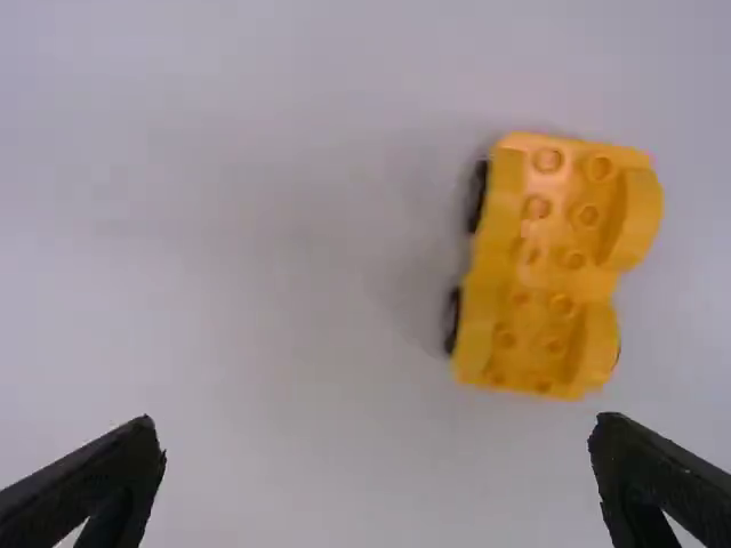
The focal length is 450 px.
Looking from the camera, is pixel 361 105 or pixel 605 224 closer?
pixel 605 224

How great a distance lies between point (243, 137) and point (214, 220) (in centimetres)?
3.9

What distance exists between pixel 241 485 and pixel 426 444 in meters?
0.099

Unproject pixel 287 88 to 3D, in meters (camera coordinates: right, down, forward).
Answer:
(-0.036, -0.077, 0.179)

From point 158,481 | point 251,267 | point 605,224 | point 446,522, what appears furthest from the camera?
point 446,522

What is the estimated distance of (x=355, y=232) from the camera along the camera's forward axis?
19.1 centimetres

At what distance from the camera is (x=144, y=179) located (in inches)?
7.65

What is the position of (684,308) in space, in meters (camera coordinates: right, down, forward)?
(0.130, 0.013, 0.186)

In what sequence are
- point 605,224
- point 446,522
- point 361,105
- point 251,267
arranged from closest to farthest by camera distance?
point 605,224 → point 361,105 → point 251,267 → point 446,522

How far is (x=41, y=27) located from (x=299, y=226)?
0.133 metres

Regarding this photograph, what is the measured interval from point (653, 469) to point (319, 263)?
0.146 metres

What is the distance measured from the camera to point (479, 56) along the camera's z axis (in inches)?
6.67

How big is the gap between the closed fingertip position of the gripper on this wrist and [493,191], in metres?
0.100

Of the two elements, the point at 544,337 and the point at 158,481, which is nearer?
the point at 158,481

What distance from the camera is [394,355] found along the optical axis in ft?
0.666

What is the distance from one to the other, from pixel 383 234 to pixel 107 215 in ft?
0.410

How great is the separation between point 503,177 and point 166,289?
15.6 centimetres

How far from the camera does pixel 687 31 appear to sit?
161 mm

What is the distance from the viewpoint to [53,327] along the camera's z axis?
217 mm

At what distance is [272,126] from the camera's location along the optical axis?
0.183 m

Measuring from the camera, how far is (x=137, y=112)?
18.7 centimetres

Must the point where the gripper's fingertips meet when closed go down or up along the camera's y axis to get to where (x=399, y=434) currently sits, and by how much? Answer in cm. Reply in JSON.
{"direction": "down", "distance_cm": 4.0}

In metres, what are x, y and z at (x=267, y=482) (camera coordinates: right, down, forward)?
(-0.055, 0.105, 0.227)

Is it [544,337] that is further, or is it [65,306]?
[65,306]

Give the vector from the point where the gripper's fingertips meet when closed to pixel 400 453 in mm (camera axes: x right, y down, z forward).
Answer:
(12, 51, 121)

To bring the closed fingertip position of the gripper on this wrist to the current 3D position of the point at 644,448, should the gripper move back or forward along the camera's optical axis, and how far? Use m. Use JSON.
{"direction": "back", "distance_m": 0.018}

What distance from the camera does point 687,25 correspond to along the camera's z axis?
16.1 cm
